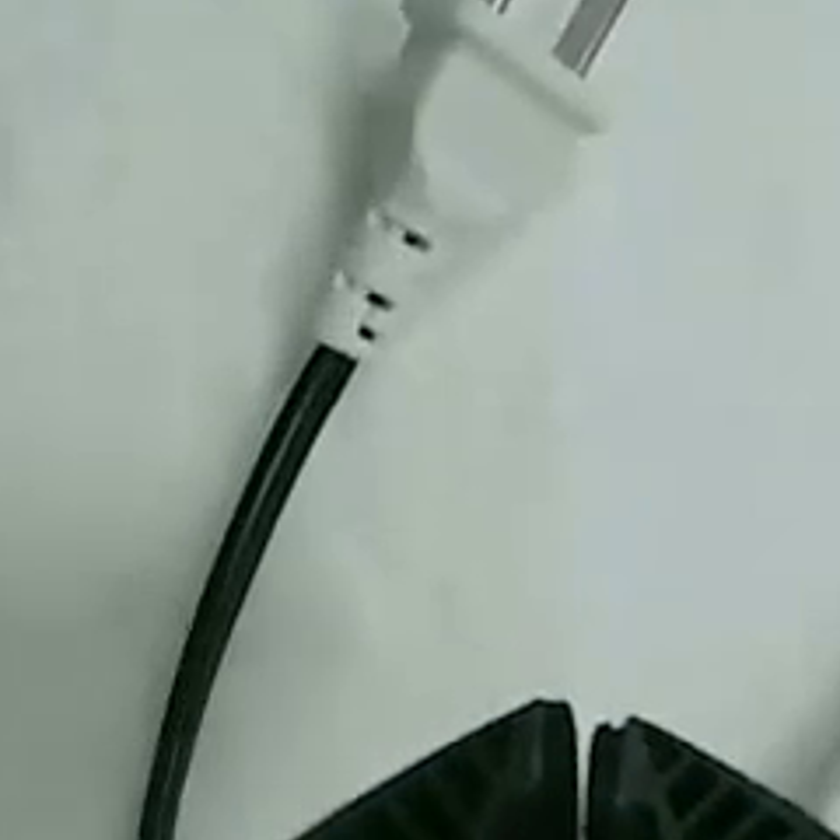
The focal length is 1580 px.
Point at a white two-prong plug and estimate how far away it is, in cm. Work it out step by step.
Position in the image: (484, 106)
Edges: (384, 102), (573, 153)
Apparent size = √((573 − 384)² + (153 − 102)²) = 196 px
Real size ≈ 2.1 cm
Depth = focal length × real size ÷ apparent size = 1580 × 2.1 ÷ 196 = 16.9 cm
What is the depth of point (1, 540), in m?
0.177
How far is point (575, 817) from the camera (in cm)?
12.7
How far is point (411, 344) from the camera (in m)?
0.184
